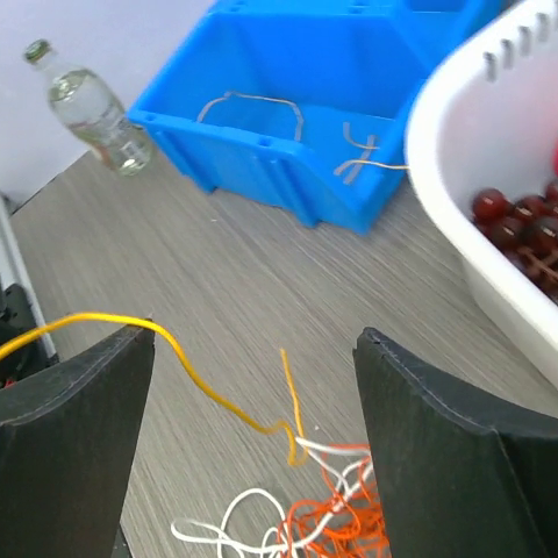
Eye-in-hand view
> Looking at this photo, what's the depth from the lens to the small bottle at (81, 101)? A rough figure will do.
0.47 m
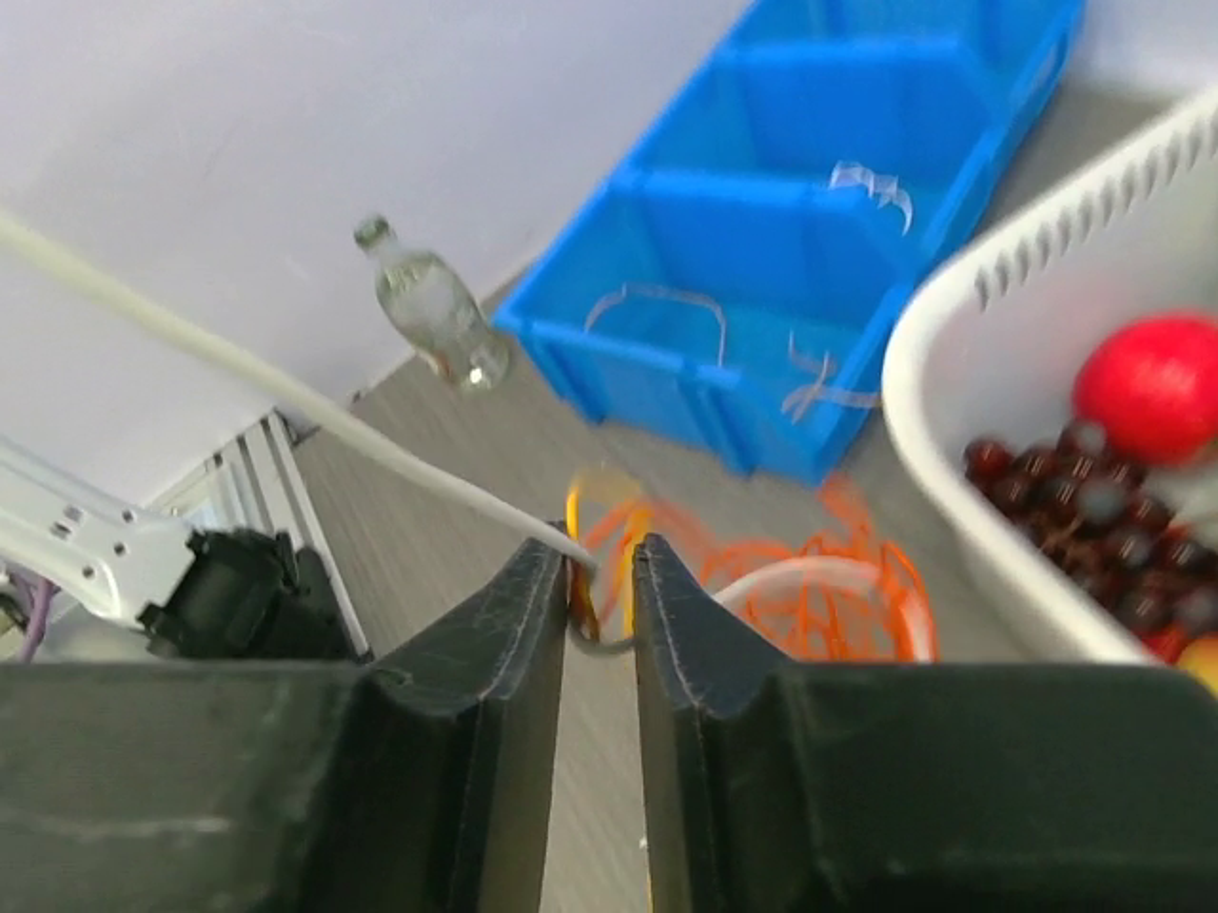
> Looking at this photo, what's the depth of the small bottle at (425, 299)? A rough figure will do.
0.57 m
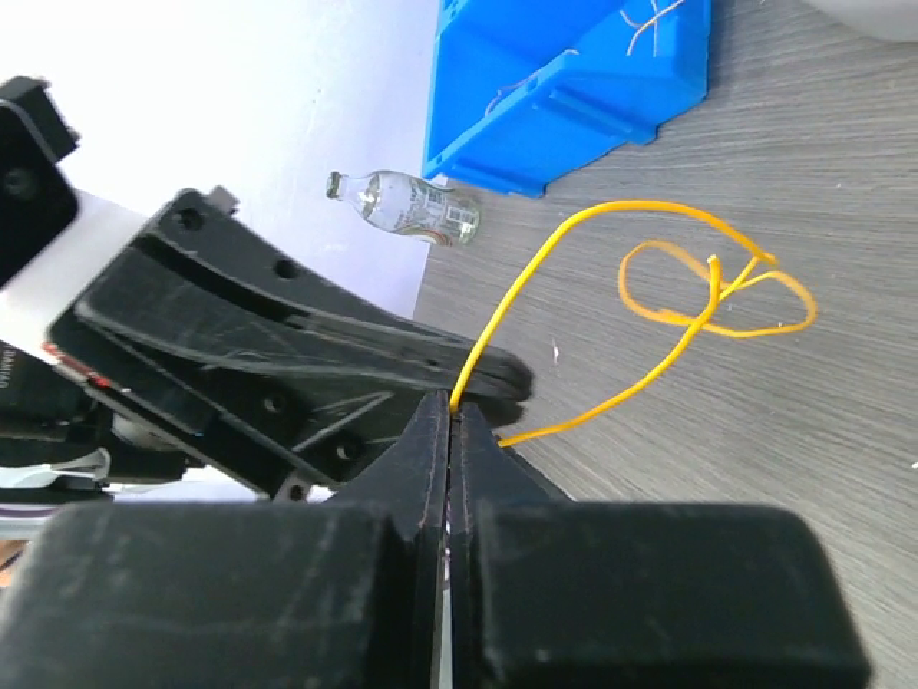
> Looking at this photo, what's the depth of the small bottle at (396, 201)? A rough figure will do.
0.59 m
